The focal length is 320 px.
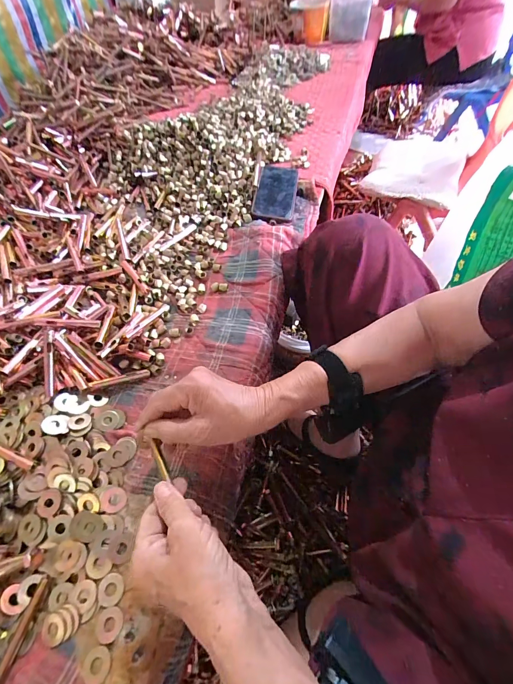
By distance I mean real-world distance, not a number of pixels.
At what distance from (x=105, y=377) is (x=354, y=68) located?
113.7cm

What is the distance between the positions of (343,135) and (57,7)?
0.937m

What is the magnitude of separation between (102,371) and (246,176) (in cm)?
44.6

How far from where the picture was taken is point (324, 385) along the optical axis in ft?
1.050

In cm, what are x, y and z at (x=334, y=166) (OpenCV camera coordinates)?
(16.9, -38.1, 70.0)

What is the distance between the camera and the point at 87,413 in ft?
1.294

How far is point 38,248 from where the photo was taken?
0.518 m

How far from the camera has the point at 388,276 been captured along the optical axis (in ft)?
1.313

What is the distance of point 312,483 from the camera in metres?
0.655

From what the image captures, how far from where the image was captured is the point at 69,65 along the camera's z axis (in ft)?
2.607

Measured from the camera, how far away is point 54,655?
28.0cm

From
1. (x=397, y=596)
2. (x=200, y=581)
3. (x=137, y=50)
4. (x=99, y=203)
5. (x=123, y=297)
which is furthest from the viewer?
(x=137, y=50)

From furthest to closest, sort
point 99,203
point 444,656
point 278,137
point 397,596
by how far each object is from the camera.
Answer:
1. point 278,137
2. point 99,203
3. point 397,596
4. point 444,656

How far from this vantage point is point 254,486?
65.6 centimetres

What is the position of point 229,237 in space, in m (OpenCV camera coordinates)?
(-0.047, -0.181, 0.560)

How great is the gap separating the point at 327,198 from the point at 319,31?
916 mm

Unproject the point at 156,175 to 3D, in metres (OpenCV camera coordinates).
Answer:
(-0.203, -0.337, 0.651)

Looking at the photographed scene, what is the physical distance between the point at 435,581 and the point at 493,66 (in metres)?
1.769

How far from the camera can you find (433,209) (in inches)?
35.09

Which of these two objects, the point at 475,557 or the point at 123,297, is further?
the point at 123,297

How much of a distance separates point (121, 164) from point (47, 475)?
62.5cm

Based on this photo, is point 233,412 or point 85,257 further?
point 85,257
